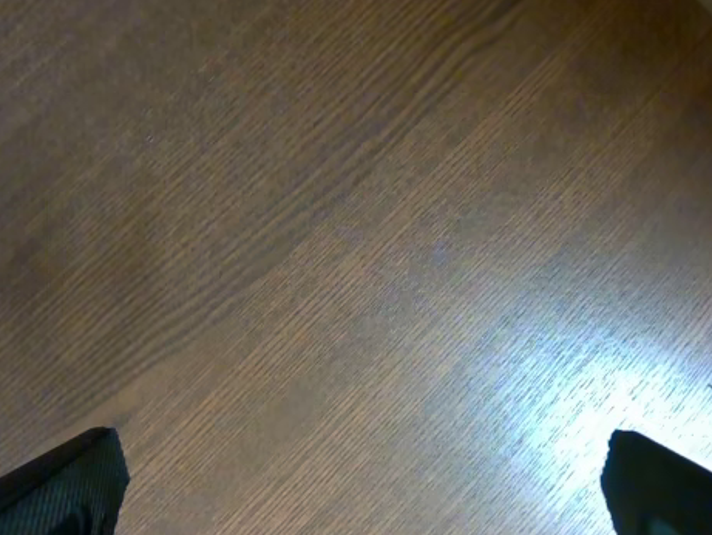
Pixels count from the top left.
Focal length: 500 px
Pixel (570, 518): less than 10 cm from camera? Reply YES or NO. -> NO
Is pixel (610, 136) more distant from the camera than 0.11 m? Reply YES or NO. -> YES
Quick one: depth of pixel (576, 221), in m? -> 0.267 m
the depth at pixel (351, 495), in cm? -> 24.6 cm
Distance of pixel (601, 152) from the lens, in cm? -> 27.1 cm
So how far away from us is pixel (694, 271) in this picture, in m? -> 0.274 m
